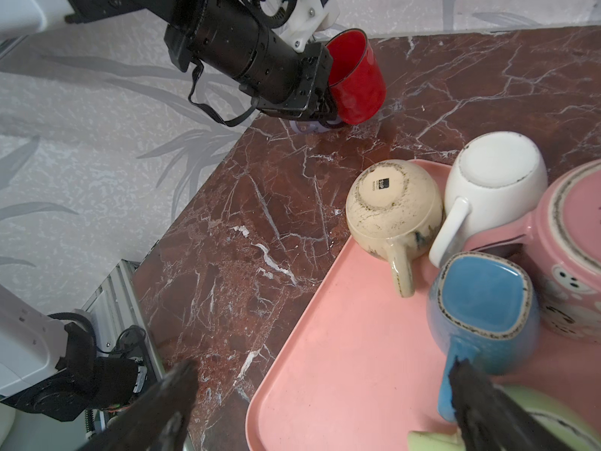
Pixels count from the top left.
If the image were rotated 90 degrees counterclockwise, would the red mug near (354,78) be above or below the blue mug near (480,308)?
[A] above [B] below

[B] below

Passing an item from the spot of the red mug near (354,78) to the spot of the blue mug near (480,308), which image direction does it move: left or right?
[A] right [B] left

[A] right

After exchanging the positions of the blue mug near (480,308) and the red mug near (354,78), would the camera see the red mug near (354,78) as the more distant of the two?
[A] yes [B] no

[B] no

